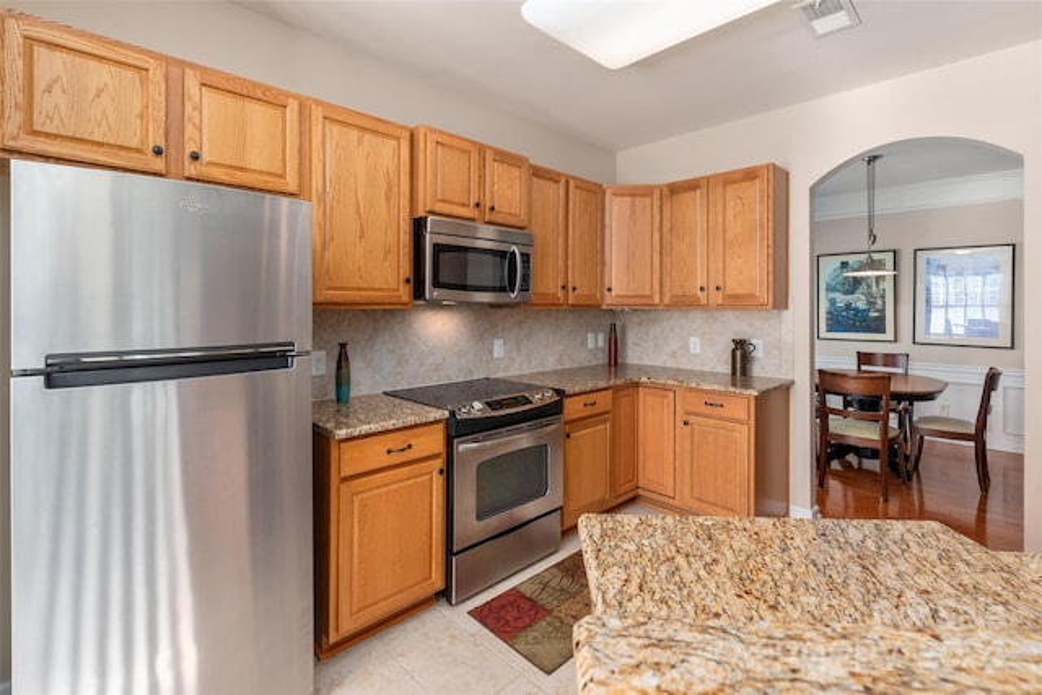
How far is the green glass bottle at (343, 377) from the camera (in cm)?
243.8
